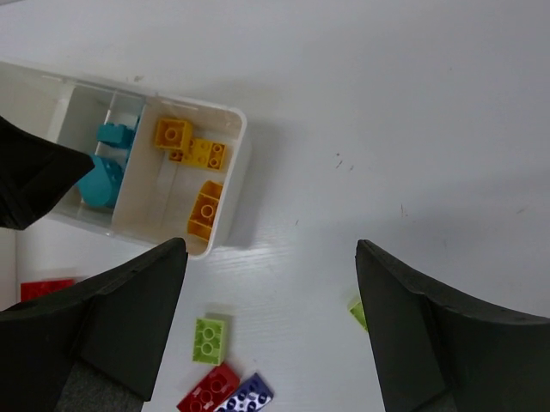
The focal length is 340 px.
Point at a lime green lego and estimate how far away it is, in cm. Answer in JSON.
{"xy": [210, 330], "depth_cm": 36.8}
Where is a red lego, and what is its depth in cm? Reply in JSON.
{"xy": [31, 289], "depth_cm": 39.1}
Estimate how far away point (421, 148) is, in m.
0.37
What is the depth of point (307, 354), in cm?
36.6
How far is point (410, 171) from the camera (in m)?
0.37
